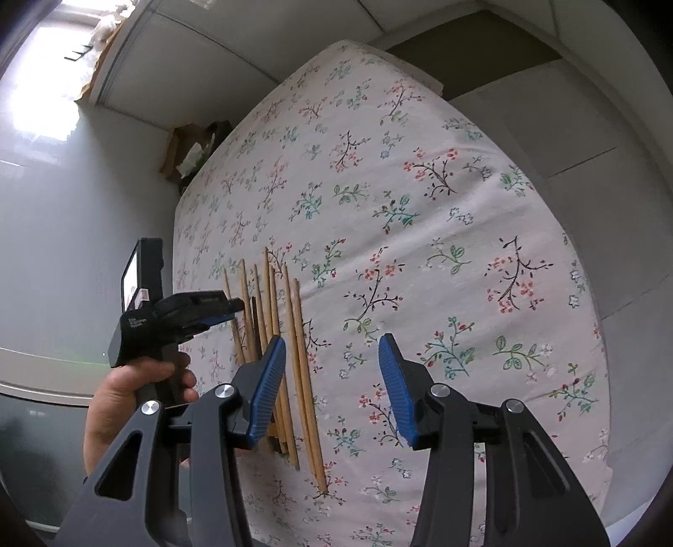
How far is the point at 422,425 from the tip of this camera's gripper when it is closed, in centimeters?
6.9

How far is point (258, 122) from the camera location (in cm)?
38.6

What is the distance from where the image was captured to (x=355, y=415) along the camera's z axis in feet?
0.691

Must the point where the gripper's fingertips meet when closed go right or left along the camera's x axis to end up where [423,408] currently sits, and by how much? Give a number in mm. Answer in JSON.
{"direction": "right", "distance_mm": 28}

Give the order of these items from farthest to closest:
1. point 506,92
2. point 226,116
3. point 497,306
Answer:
point 226,116, point 506,92, point 497,306

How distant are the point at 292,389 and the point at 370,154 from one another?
262 mm

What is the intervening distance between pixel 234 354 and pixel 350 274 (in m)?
0.210

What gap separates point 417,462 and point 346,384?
0.098 meters

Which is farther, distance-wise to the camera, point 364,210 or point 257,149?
point 257,149

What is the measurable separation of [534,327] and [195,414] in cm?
19.3

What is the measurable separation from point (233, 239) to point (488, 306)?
345mm

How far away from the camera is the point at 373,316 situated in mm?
218

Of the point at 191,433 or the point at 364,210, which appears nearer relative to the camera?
the point at 191,433

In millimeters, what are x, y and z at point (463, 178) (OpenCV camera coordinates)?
(108, -82, 183)

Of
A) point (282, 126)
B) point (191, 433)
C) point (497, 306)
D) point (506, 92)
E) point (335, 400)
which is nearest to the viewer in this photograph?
point (191, 433)

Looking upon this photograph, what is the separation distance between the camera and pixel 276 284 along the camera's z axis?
0.301 meters

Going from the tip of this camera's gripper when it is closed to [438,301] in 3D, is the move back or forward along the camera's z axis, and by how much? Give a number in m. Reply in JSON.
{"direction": "forward", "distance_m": 0.056}

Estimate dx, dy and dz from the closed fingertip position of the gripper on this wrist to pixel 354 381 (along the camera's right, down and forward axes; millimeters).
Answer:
(19, 55, 89)

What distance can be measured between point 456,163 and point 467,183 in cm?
2.2

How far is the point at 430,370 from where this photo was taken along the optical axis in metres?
0.178

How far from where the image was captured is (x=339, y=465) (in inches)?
8.19

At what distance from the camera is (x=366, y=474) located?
189 millimetres

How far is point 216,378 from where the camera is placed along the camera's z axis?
0.356 meters

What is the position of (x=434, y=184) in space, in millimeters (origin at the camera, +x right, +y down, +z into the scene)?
(87, -80, 199)

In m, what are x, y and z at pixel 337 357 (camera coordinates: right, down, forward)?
(0.006, 0.073, 0.233)

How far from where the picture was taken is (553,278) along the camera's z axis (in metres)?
0.130

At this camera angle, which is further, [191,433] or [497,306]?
[497,306]
